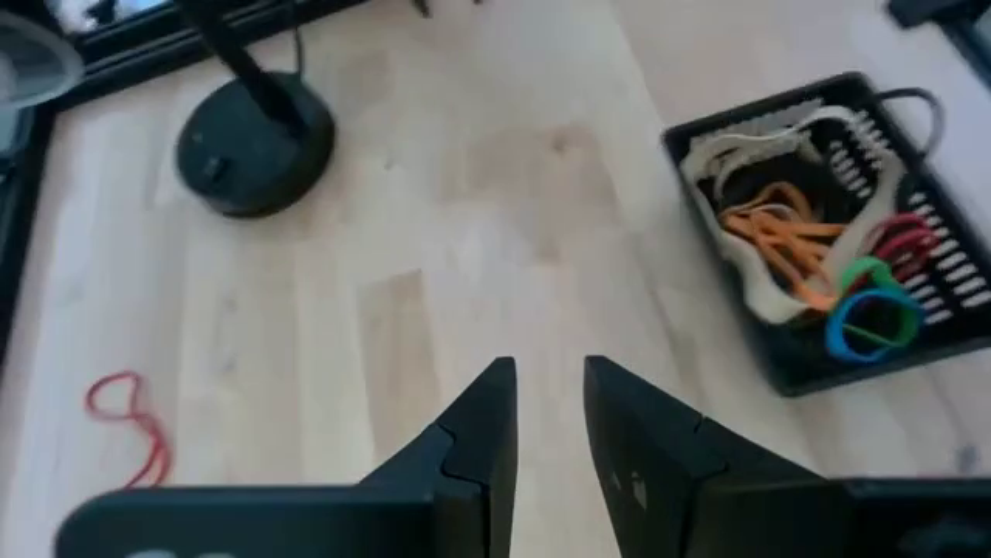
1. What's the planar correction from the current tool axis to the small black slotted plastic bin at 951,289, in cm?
It's 20.8 centimeters right and 2.8 centimeters down in the gripper's frame.
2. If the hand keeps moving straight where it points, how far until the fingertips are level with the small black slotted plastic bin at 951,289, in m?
Still 0.130 meters.
